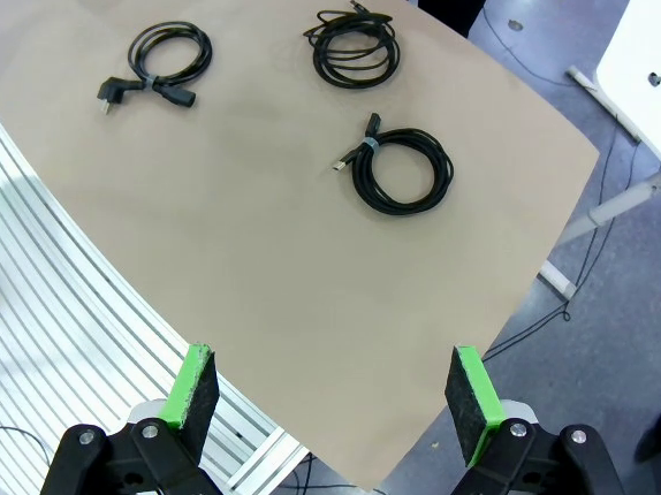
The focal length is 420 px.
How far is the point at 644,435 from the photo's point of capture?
1.34 m

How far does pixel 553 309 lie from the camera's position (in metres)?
1.45

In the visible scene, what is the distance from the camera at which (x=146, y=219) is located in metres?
0.49

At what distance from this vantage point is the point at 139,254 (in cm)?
47.5

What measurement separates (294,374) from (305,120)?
0.32m

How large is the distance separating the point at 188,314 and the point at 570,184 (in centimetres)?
55.2

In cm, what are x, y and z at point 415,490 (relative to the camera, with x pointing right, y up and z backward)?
(30.6, -86.0, -128.1)

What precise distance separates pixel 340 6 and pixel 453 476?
4.795 feet

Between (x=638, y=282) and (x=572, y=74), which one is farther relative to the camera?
(x=572, y=74)

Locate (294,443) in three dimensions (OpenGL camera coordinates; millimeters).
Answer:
(-52, -291, -571)

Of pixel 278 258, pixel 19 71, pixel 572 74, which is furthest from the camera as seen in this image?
pixel 572 74

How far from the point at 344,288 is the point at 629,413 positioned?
1.69m

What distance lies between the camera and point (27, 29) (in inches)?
21.94

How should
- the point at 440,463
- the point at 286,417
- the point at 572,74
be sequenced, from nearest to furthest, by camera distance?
the point at 286,417
the point at 440,463
the point at 572,74

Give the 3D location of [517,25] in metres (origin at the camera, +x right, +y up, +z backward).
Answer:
(0.960, 1.125, -1.761)

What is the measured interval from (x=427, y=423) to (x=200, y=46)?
590 mm

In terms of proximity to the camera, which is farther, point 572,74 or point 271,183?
point 572,74

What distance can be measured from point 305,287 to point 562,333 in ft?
4.47

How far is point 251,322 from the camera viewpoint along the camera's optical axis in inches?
18.34

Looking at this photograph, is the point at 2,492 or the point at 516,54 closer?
the point at 2,492

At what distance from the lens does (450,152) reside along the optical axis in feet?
1.75

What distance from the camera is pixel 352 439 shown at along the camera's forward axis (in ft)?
1.45

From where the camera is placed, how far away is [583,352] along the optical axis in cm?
141.5
